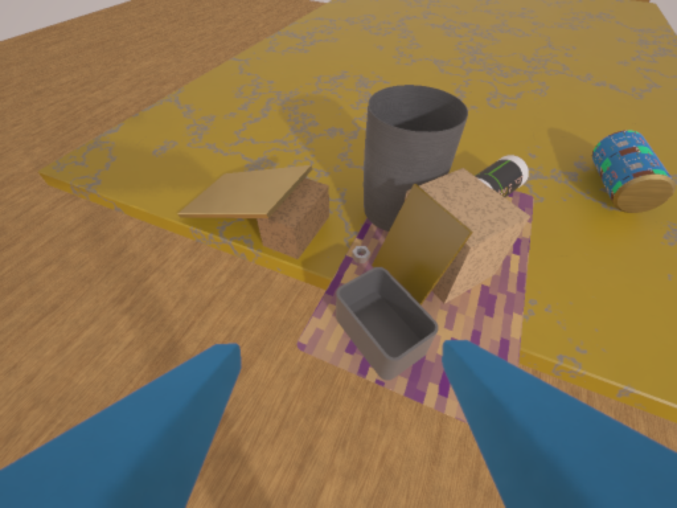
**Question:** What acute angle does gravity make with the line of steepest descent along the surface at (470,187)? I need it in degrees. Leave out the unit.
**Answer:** 90

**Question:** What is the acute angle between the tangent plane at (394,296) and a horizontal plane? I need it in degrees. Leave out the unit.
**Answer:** 90

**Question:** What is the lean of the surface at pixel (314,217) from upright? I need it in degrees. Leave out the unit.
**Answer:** 1

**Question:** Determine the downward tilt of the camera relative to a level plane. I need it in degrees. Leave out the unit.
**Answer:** 50

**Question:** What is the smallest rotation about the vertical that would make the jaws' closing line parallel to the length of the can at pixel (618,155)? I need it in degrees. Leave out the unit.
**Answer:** 77

